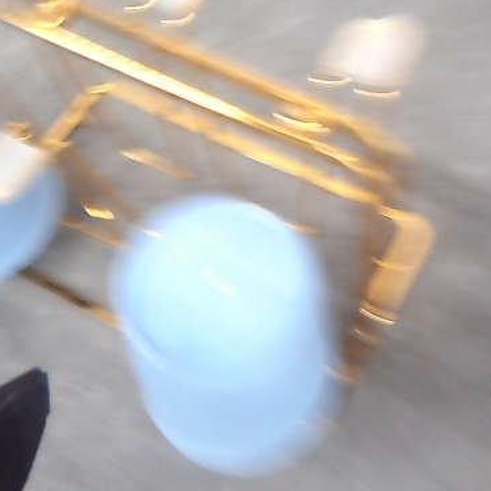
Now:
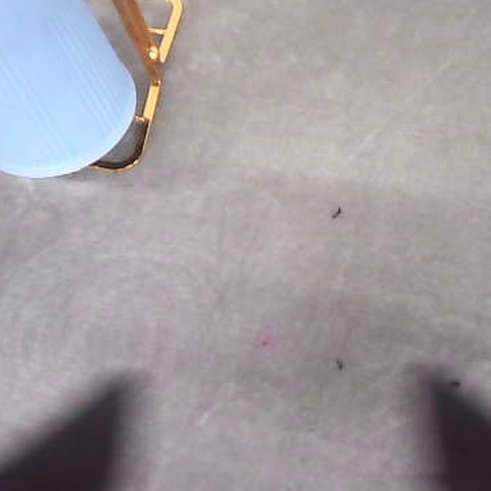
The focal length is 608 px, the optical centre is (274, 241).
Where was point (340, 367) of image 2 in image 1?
out of view
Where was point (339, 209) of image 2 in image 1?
out of view
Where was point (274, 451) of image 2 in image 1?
out of view
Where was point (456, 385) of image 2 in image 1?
out of view
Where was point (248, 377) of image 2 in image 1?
out of view
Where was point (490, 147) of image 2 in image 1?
out of view
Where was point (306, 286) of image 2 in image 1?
out of view
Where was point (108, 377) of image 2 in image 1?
out of view
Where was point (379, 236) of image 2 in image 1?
out of view
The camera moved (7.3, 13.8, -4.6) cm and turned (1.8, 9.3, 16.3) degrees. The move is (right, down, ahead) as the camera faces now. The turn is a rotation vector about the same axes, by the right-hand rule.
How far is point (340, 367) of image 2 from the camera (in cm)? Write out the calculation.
In image 1: out of view, so can't triangulate
Estimated depth: about 28.8 cm
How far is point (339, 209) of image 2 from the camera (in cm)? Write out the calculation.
In image 1: out of view, so can't triangulate
Estimated depth: about 32.1 cm
